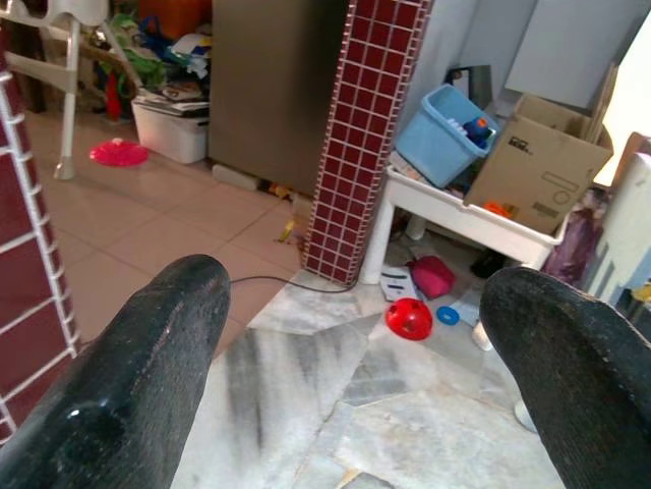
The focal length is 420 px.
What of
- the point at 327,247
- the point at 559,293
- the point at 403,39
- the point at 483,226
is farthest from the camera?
the point at 327,247

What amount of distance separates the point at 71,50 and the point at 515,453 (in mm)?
1867

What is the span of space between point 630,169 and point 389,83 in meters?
0.585

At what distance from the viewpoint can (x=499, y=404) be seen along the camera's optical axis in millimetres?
1087

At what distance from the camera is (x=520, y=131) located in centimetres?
105.2

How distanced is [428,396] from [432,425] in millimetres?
78

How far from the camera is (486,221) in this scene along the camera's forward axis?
1076 mm

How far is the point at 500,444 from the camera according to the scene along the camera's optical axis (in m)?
0.995

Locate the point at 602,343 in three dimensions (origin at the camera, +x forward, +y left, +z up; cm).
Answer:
(6.6, -4.3, -1.6)

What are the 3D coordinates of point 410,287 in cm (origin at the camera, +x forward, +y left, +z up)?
(138.4, -26.5, -14.2)

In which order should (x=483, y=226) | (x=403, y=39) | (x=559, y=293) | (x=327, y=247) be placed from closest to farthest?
(x=559, y=293) → (x=403, y=39) → (x=483, y=226) → (x=327, y=247)

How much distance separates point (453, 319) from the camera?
1297 mm

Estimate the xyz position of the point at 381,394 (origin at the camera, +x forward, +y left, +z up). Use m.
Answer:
(1.048, -0.129, -0.377)

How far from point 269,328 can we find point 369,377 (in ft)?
0.991

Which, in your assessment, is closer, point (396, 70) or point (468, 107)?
point (396, 70)

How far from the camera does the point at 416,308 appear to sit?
1236mm

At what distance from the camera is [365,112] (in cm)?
105.7

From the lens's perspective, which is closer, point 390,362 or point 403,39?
point 403,39

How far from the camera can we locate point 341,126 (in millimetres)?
1101

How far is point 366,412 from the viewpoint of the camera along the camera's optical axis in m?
1.001

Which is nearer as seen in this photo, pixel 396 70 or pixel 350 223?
pixel 396 70

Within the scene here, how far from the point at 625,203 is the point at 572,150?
0.185 metres

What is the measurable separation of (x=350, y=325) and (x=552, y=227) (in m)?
0.616
